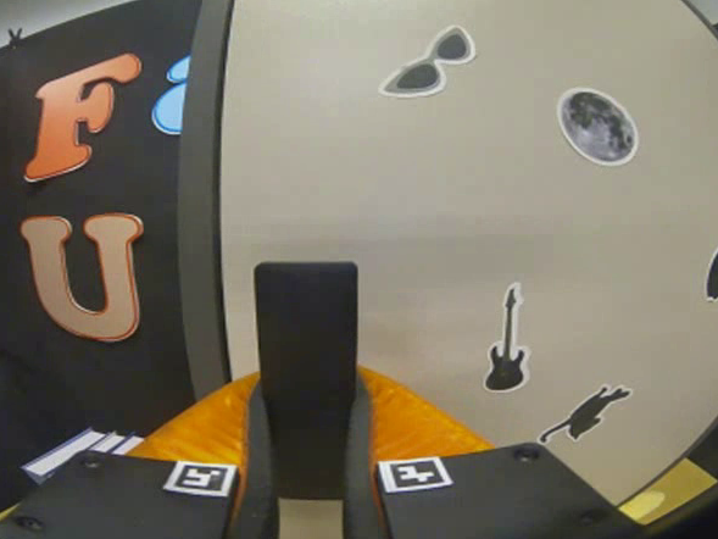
Prompt: The white cabinet door at [495, 188] vs the black upright handle at [306, 334], which is nearer the lens? Answer in a sentence.
Response: Of the white cabinet door at [495, 188] and the black upright handle at [306, 334], the shallower in depth is the black upright handle.

Prompt: The surface at [59, 155] vs the orange crinkly bag at [416, 426], which is nearer the lens? Answer in a sentence.
Response: Of the surface at [59, 155] and the orange crinkly bag at [416, 426], the shallower in depth is the orange crinkly bag at [416, 426].

Prompt: The surface at [98, 365] vs the surface at [505, 344], which is nearer the lens? Answer in a sentence.
Response: Of the surface at [98, 365] and the surface at [505, 344], the shallower in depth is the surface at [505, 344].

Prompt: The surface at [443, 435] vs the surface at [18, 409], which is nearer the lens? Answer in a sentence.
Response: Of the surface at [443, 435] and the surface at [18, 409], the shallower in depth is the surface at [443, 435].

Prompt: The surface at [222, 488] vs the surface at [143, 260], which is nearer the lens? Answer in a sentence.
Response: Of the surface at [222, 488] and the surface at [143, 260], the shallower in depth is the surface at [222, 488].

Prompt: Between the white cabinet door at [495, 188] and the black upright handle at [306, 334], what's the distance? Use centimeters. Roughly is fine. Answer in a sentence.
Response: Measured point to point, the white cabinet door at [495, 188] and the black upright handle at [306, 334] are 10cm apart.

Prompt: Find the real distance, not the image one, between the surface at [98, 365] and the orange crinkly bag at [416, 426]. Use centimeters. Roughly is fine. Answer in a sentence.
Response: The surface at [98, 365] and the orange crinkly bag at [416, 426] are 74cm apart.

